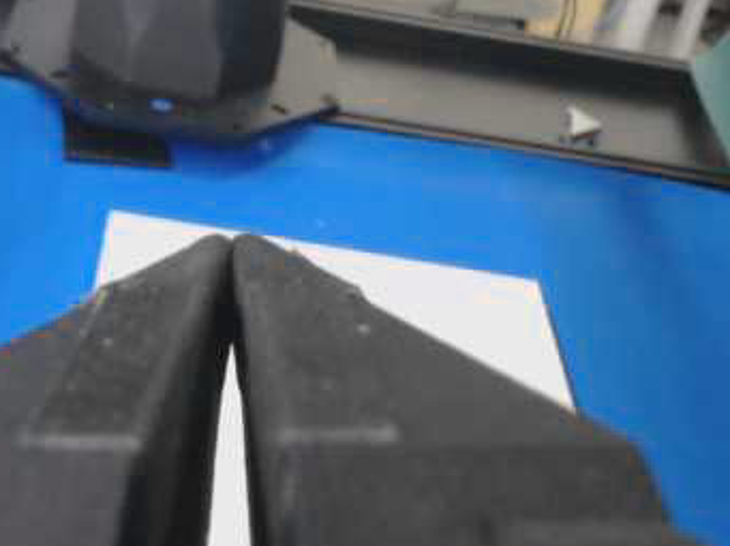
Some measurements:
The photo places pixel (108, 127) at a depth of 0.727 m.
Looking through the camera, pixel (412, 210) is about 0.738 m away.
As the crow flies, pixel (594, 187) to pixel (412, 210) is 0.126 m.
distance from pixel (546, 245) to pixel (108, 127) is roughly 0.239 m
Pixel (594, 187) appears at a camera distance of 0.806 m.
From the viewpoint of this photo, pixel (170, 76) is 0.722 m away.
